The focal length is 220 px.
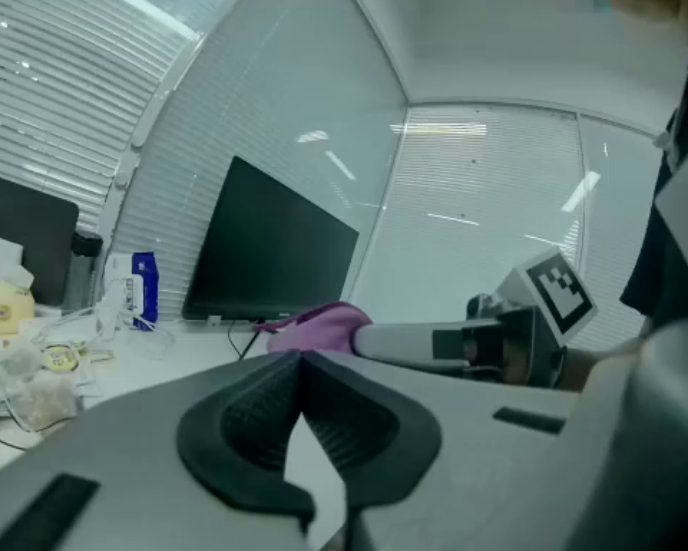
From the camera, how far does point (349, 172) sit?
3.298 ft

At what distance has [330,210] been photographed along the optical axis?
975 millimetres

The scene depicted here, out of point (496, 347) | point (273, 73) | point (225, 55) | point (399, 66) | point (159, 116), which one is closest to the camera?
point (496, 347)

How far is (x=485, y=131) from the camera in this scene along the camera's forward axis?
1.124 m

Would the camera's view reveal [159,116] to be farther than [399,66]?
No

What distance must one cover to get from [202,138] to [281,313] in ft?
1.837

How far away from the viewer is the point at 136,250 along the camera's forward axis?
0.374m

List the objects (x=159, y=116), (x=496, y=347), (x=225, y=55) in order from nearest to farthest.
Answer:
(x=496, y=347) < (x=159, y=116) < (x=225, y=55)

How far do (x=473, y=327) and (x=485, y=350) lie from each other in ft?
0.062

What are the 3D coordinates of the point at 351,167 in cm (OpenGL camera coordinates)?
(5.3, 54.2, -101.3)

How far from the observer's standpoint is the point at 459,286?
1.151 metres

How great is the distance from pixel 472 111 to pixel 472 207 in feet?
2.387

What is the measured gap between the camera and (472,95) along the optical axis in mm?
1115

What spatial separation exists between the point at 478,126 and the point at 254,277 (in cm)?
160.4

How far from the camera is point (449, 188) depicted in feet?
3.983

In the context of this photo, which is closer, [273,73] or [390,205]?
[273,73]

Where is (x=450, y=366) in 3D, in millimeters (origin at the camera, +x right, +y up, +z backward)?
(70, -60, -136)

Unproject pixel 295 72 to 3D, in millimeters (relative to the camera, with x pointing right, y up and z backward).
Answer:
(-142, 723, -564)

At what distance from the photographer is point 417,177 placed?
51.41 inches

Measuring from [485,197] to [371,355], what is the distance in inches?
52.87

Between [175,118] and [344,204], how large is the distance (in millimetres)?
823

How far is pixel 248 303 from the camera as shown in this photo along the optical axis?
0.535m

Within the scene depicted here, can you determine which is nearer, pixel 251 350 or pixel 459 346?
pixel 459 346
